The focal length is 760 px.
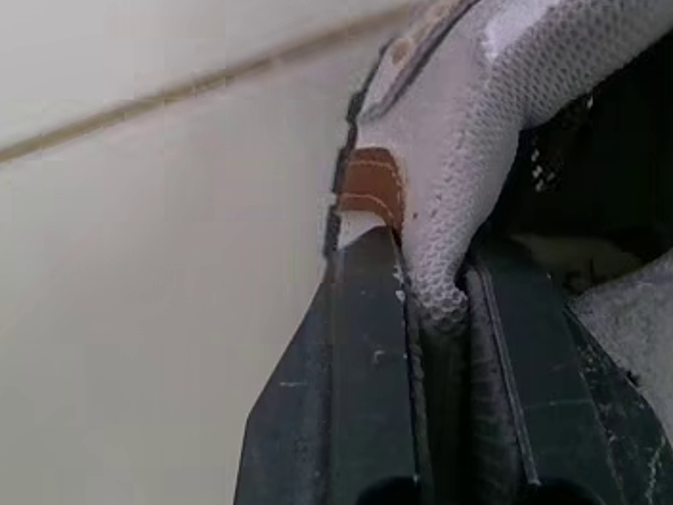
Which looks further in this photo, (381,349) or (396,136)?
(396,136)

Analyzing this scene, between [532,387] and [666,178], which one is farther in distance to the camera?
[666,178]

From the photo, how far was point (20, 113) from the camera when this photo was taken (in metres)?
0.178

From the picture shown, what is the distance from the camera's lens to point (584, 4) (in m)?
0.074

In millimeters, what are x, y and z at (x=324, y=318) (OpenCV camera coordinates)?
(-1, 6, 76)

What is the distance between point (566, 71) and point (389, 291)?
3.0cm

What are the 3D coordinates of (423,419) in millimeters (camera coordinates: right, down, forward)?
(7, 14, 66)

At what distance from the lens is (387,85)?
109mm

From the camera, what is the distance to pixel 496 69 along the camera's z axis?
77 mm

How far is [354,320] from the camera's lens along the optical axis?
0.073 meters

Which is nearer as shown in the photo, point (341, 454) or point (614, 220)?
point (341, 454)

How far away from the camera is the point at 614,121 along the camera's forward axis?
0.099 meters

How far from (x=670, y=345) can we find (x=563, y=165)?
0.086 ft

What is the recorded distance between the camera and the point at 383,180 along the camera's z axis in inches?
3.77

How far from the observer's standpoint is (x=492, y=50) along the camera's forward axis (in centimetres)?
7.8

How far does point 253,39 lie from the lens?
186 mm

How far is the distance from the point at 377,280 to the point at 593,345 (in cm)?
2.2

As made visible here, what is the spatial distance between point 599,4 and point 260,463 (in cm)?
5.5

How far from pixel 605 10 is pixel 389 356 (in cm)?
4.2

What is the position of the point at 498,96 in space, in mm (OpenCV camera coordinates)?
(17, -17, 78)

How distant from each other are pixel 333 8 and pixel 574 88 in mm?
119
